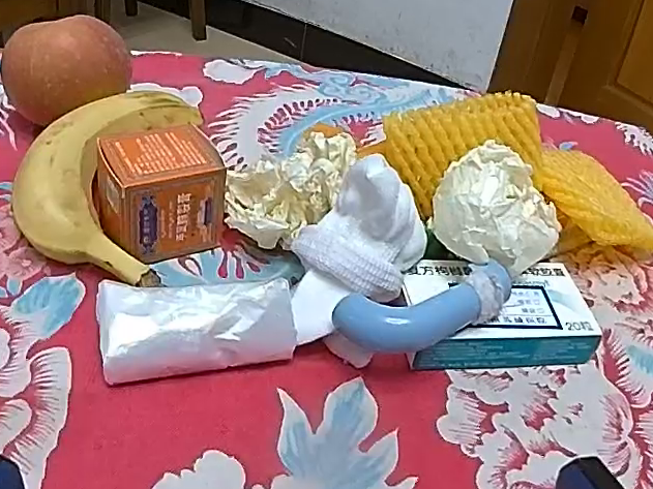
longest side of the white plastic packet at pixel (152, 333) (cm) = 7.1
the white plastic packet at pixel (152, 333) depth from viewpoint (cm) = 22.4
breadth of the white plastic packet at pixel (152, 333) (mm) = 32
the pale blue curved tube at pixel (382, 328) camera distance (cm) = 22.9
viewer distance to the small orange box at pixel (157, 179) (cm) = 25.6
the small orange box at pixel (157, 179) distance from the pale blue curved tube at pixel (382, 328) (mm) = 109
